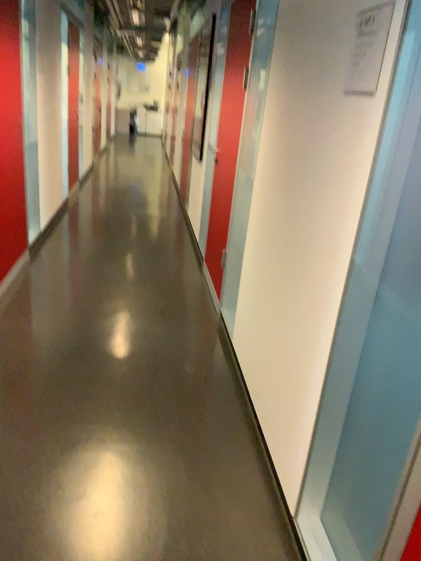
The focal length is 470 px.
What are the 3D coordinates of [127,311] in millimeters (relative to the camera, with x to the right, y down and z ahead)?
(-576, 257, 3256)

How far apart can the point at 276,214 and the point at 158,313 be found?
1507 millimetres

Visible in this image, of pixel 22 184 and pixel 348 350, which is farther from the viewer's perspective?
pixel 22 184

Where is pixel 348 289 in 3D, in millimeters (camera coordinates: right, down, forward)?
(400, 43, 1344)

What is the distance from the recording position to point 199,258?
166 inches

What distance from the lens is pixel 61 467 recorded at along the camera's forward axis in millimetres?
1860

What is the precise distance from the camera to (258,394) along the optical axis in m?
2.08

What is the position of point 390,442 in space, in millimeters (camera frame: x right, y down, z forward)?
(493, 459, 1273)

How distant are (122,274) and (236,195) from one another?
1.39 m

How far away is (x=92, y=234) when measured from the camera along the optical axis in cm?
480

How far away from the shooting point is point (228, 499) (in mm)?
1805

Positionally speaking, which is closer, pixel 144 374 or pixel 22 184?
pixel 144 374

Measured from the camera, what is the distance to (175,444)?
2.06m

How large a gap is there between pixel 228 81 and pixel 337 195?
90.5 inches

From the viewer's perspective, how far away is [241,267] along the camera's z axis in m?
2.67

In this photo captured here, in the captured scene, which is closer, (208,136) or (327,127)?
(327,127)

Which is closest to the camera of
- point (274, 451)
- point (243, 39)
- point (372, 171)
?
point (372, 171)

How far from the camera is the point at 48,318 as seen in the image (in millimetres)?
3020

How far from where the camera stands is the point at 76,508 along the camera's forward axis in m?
1.69

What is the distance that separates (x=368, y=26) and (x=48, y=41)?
378cm

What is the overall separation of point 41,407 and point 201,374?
86cm

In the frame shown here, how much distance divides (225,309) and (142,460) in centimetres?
122

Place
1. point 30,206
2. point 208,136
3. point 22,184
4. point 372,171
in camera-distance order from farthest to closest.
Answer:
point 208,136
point 30,206
point 22,184
point 372,171
